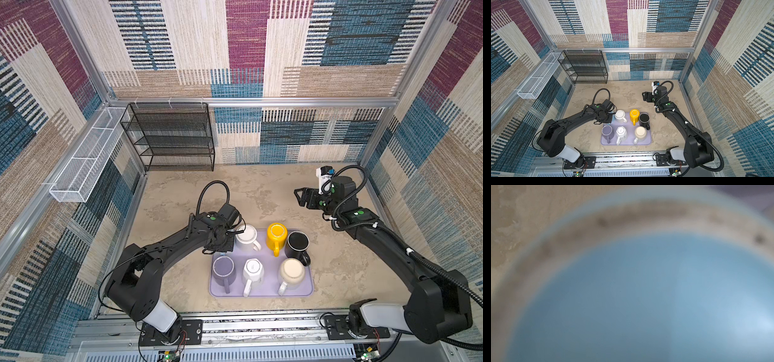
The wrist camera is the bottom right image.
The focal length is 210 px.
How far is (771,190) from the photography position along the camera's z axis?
0.11 m

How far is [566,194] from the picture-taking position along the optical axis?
5.43 inches

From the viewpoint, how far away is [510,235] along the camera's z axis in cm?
14.6

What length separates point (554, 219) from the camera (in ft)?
0.46

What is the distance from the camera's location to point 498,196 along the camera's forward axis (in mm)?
144
